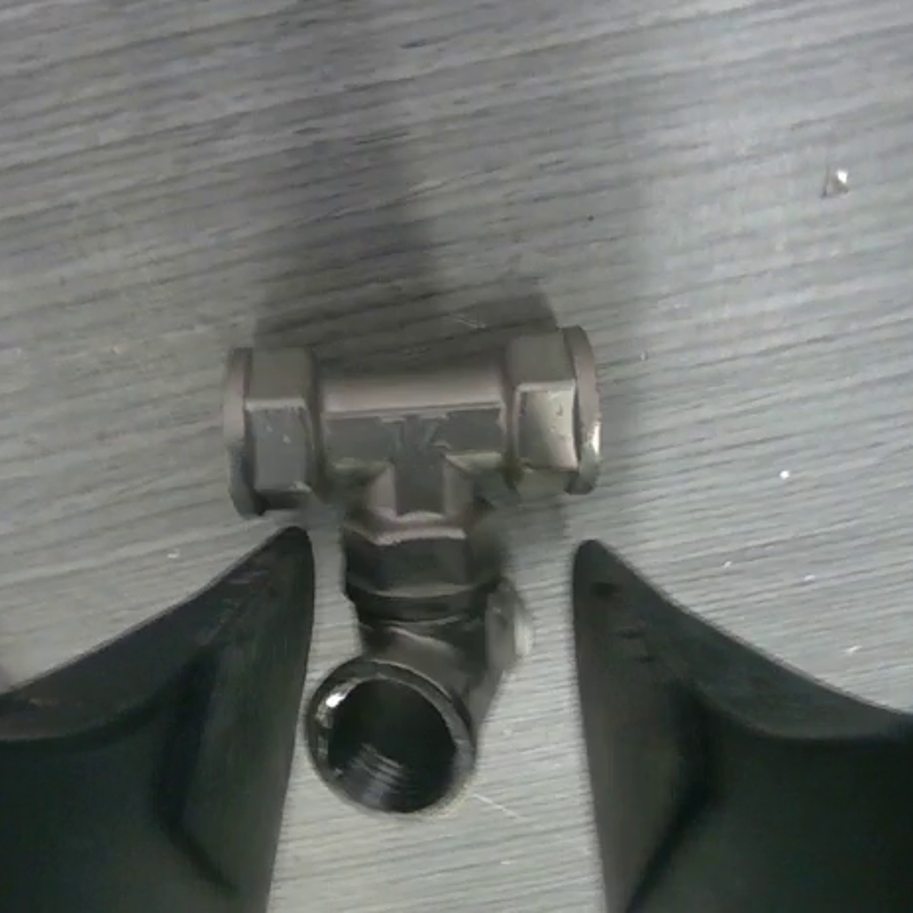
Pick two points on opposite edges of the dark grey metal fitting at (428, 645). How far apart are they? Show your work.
Actual span ≈ 6.1 cm
Endpoints: (408, 371), (440, 802)
Span in pixels = √((440 - 408)² + (802 - 371)²) = 432 px
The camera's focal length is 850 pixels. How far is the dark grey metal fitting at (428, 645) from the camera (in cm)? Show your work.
Distance from the camera = focal length × actual span / span in pixels = 850 × 6.1 / 432 = 12.0 cm
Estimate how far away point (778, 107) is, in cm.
12.4
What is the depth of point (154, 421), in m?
0.141
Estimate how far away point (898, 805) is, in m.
0.045
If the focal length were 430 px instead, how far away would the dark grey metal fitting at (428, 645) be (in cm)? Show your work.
Distance from the camera = focal length × actual span / span in pixels = 430 × 6.1 / 432 = 6.1 cm
